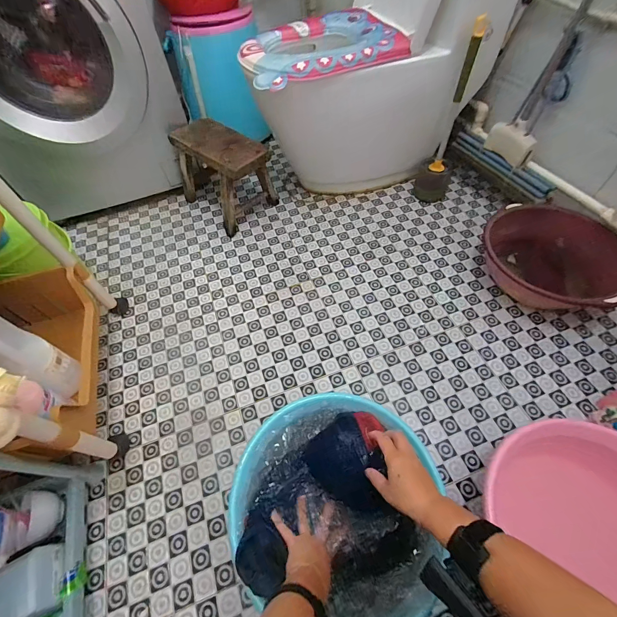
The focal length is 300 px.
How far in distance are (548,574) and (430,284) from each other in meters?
0.71

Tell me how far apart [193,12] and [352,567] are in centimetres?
155.1

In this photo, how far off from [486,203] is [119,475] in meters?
1.35

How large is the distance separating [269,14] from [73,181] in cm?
107.6

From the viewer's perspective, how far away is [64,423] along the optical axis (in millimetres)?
507

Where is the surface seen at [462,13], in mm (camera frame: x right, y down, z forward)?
(373, -718, 740)

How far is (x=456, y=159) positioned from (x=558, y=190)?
1.126 ft

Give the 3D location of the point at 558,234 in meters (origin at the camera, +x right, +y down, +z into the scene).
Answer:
(0.825, -0.245, 1.023)

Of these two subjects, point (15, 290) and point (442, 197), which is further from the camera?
point (442, 197)

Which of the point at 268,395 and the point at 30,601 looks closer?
the point at 30,601

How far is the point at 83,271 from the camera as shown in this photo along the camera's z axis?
0.73 metres

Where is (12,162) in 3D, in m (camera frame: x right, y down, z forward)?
(-0.919, -0.451, 0.916)

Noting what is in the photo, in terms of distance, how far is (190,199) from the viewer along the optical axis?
3.776 ft

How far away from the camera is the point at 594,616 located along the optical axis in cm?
25.4

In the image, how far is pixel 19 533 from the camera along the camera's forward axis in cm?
56.6

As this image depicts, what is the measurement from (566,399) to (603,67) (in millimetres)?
810

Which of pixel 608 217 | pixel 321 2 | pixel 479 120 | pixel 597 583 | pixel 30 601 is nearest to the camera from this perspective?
pixel 30 601

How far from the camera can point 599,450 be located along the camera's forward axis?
564 mm

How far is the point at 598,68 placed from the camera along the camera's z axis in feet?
2.50

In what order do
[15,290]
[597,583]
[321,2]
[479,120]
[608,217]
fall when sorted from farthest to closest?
[321,2] > [479,120] > [608,217] > [15,290] > [597,583]

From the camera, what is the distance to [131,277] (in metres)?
0.97

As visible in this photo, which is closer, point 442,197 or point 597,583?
point 597,583

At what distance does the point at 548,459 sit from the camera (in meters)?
0.62
